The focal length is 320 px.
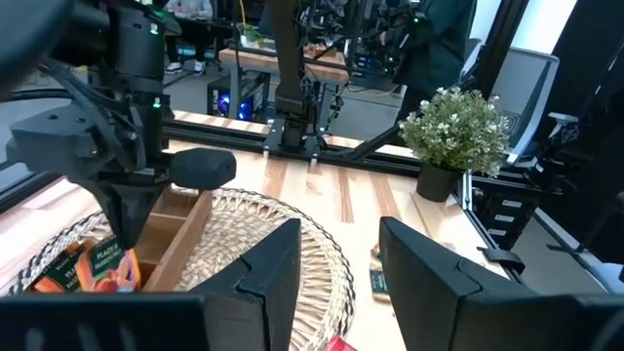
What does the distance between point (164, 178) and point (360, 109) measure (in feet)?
11.385

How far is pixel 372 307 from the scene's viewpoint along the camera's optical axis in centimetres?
38.2

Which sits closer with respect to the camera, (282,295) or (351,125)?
(282,295)

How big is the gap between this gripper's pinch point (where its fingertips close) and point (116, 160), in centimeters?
22.9

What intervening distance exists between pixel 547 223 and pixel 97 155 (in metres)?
2.817

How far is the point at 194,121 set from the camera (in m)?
0.805

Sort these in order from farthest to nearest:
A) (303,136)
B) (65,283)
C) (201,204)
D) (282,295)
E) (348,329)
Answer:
1. (303,136)
2. (201,204)
3. (348,329)
4. (65,283)
5. (282,295)

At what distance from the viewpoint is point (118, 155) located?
0.236 metres

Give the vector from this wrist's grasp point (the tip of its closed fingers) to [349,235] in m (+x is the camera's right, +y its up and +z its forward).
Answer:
(0.046, -0.071, 0.391)

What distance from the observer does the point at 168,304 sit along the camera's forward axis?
0.115 ft

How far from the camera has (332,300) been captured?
1.237 feet

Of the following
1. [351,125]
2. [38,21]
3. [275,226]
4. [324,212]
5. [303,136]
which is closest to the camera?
[38,21]

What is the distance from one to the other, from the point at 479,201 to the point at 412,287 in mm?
754

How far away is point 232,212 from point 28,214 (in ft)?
0.889

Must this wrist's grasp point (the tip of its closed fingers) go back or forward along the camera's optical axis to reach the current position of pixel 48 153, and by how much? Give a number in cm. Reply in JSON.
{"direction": "forward", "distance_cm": 10.3}

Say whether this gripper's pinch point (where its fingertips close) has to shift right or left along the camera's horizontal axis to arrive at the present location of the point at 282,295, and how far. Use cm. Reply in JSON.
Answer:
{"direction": "left", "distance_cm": 1.7}

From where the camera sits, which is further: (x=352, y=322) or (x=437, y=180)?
(x=437, y=180)

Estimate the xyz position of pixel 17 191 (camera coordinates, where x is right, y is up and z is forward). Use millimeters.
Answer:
(-422, -19, 445)

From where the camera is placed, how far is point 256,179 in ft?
1.991

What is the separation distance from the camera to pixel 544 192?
72.6 centimetres

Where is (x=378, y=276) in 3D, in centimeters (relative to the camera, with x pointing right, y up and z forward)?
(8.8, -13.3, 42.8)

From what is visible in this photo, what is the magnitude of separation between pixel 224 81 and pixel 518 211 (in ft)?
7.288

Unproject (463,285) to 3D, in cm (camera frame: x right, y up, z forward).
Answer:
(2.9, -2.1, 6.2)

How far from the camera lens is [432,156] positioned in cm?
57.7

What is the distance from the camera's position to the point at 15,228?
402mm

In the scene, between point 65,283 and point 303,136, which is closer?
point 65,283

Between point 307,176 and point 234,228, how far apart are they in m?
0.227
